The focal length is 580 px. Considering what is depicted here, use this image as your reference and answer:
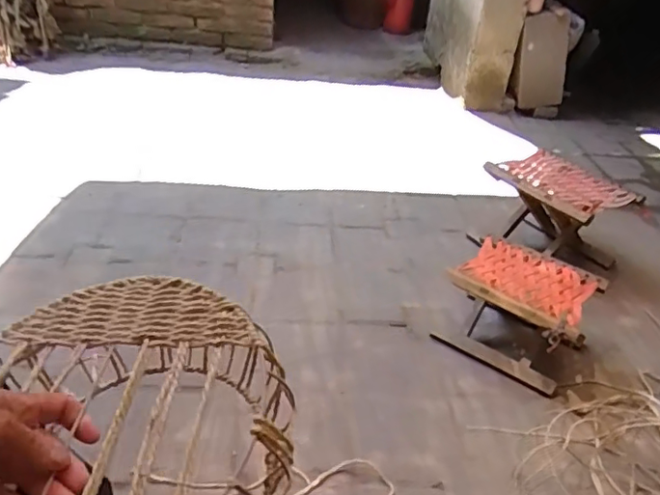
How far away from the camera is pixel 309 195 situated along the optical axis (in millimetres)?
1758

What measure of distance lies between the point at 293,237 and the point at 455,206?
1.688 ft

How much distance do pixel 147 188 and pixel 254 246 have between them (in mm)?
398

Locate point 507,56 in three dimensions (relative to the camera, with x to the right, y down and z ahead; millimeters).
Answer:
(758, -817, 2467)

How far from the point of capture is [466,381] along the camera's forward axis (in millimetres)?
1198

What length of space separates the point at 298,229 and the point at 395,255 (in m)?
0.285

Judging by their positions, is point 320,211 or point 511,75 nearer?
point 320,211

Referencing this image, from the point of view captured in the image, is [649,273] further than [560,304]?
Yes

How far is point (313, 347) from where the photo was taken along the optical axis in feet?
3.998

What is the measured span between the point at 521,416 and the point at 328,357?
399mm

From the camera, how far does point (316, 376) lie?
1158 mm

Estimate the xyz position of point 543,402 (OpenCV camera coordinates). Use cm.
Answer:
(43.3, 31.5, 116.3)

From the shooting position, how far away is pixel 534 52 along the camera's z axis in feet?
8.001

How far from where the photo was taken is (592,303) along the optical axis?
1.455 metres

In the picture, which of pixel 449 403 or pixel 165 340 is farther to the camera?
pixel 449 403

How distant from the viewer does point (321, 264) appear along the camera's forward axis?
1465mm

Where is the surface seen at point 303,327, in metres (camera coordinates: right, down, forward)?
(-0.059, 0.177, 1.271)

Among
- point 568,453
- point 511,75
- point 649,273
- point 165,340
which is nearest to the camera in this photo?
point 165,340

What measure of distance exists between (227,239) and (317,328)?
427mm

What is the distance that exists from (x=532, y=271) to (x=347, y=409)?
1.608 feet

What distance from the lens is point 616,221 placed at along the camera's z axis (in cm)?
182.9

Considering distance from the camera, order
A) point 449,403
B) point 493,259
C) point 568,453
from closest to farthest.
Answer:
point 568,453 → point 449,403 → point 493,259

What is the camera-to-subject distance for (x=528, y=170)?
1.556 metres
